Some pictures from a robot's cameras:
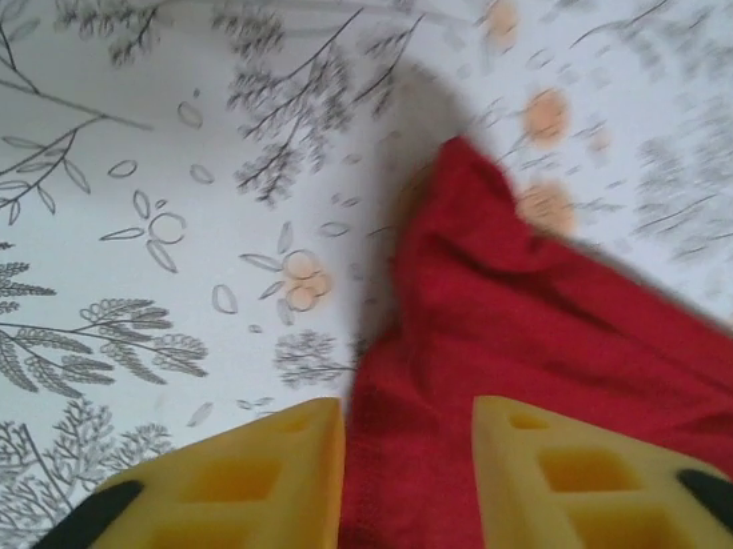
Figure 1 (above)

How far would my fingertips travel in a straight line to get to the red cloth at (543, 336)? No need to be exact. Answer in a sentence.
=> The distance separating the red cloth at (543, 336) from the fingertips is 10 centimetres.
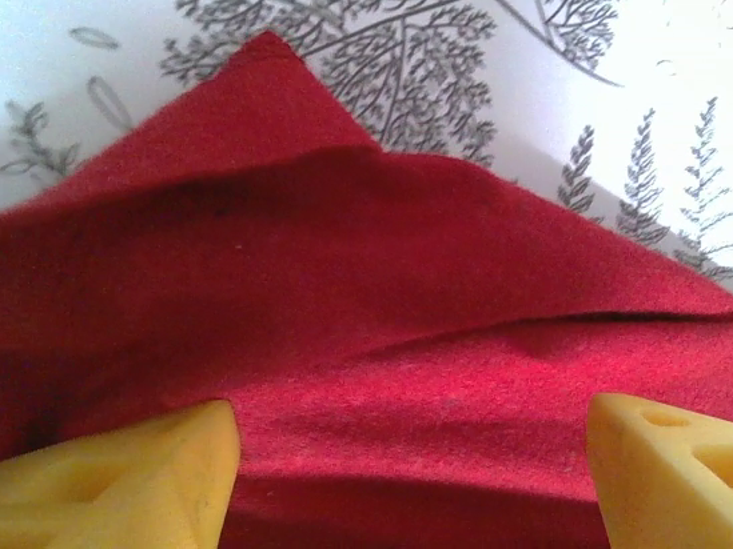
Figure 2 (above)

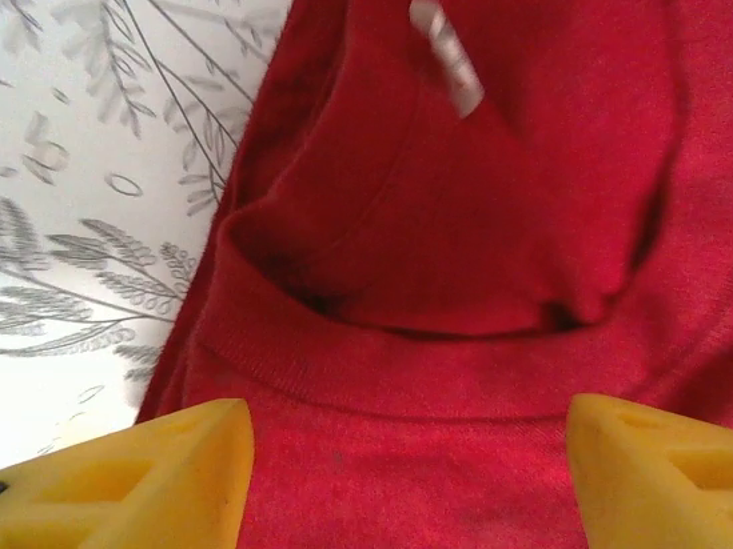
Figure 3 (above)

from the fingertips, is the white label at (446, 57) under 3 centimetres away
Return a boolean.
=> false
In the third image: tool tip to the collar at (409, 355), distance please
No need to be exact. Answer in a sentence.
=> The distance from the fingertips to the collar at (409, 355) is 3 centimetres.
